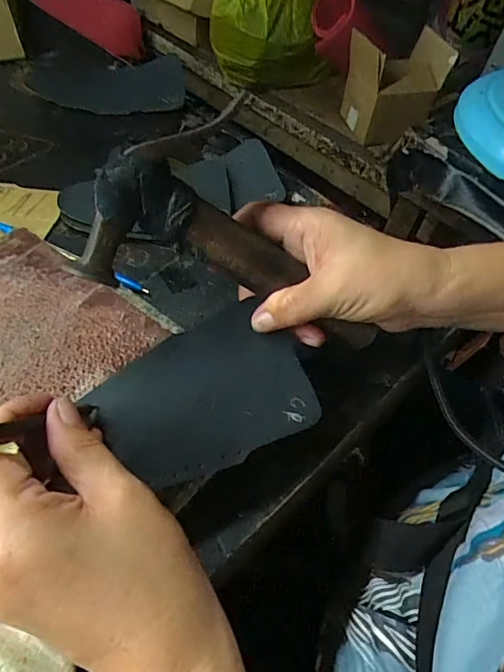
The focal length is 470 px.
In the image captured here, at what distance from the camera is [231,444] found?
26.0 cm

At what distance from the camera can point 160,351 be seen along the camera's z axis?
0.894ft

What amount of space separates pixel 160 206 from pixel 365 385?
7.09 inches

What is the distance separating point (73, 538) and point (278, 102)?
110.6cm

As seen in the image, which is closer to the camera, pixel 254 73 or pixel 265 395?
pixel 265 395

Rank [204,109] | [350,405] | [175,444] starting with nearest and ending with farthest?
[175,444] < [350,405] < [204,109]

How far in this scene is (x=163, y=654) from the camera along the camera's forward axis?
0.539 ft

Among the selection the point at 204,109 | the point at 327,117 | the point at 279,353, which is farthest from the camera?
the point at 204,109

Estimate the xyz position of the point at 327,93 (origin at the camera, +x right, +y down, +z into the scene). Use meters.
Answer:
(0.180, -0.577, 1.127)

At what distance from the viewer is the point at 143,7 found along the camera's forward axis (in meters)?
1.228

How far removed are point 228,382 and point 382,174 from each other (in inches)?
31.52

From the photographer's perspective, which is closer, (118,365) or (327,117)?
(118,365)

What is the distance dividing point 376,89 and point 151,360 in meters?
0.805

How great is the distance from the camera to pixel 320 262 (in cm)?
26.7

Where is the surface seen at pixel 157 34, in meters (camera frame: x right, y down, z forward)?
(-0.248, -0.789, 1.240)

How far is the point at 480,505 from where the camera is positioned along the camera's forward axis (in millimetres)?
297

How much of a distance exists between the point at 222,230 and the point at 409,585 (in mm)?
252

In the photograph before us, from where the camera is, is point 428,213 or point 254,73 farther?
point 254,73

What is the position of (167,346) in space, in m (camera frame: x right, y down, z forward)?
(-0.049, 0.006, 0.274)

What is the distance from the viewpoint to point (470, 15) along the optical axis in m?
1.595

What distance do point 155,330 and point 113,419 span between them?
6.5 centimetres

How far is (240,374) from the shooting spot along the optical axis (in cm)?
27.3

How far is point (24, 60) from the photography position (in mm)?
554
